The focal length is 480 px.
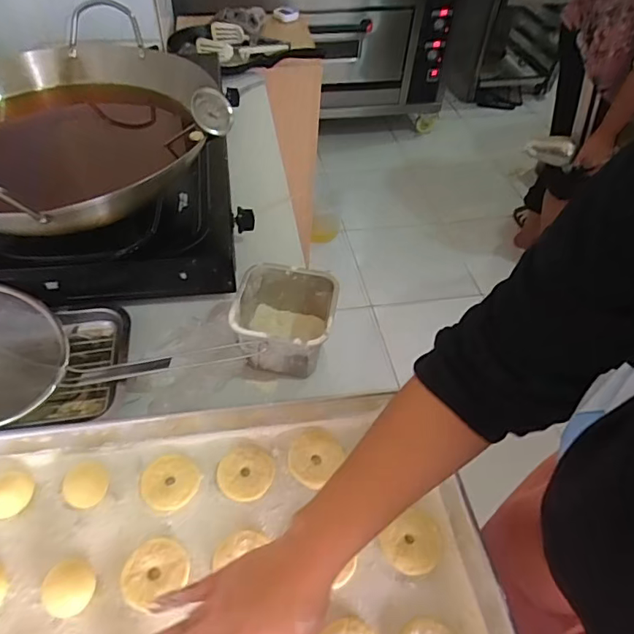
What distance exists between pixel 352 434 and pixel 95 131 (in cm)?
65.9

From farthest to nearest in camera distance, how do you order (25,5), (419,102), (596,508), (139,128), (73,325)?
1. (419,102)
2. (25,5)
3. (139,128)
4. (73,325)
5. (596,508)

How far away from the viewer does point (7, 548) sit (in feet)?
1.50

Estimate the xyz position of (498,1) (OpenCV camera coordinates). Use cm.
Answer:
(68.9, -120.8, 186.7)

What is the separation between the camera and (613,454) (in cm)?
22.6

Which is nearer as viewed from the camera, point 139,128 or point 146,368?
point 146,368

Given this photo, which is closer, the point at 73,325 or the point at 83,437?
the point at 83,437

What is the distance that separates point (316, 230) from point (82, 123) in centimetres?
104.2

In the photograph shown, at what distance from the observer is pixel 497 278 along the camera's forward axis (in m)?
1.73

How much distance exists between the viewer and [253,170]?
1308mm

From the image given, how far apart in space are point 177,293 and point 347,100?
1.62 m

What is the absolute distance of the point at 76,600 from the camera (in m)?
0.43

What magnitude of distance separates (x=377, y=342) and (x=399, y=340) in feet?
0.24

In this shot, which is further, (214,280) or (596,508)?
(214,280)

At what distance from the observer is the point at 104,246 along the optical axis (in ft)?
2.04

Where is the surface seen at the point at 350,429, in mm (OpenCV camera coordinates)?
(37, 128, 560)

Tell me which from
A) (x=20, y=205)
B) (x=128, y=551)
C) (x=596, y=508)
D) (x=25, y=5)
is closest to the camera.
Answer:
(x=596, y=508)

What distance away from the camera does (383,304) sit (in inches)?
64.25

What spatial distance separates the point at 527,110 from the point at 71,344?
233.2 cm

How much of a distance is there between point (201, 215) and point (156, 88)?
209 millimetres

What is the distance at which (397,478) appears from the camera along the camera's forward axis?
1.281 feet

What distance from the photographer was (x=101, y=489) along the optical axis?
493mm

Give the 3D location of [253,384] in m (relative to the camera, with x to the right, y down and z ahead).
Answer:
(-0.080, 0.083, 0.599)
